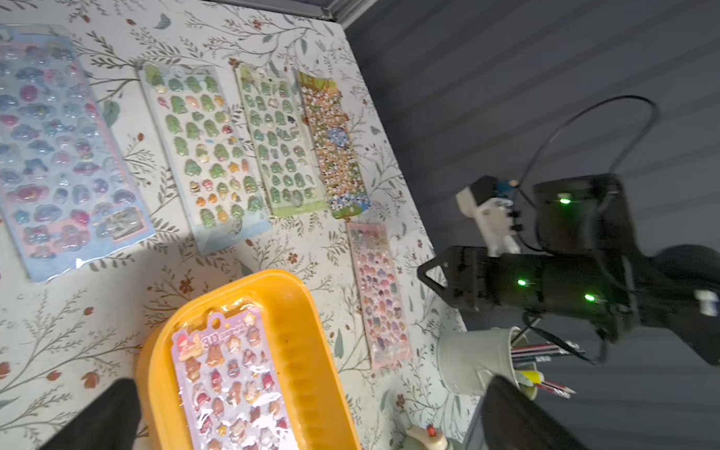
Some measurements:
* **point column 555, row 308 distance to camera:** 373 millimeters
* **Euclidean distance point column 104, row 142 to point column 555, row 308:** 444 millimeters
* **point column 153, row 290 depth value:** 288 millimeters
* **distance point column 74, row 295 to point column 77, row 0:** 260 millimeters
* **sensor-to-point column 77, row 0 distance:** 283 millimeters
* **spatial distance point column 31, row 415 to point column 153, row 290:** 107 millimeters
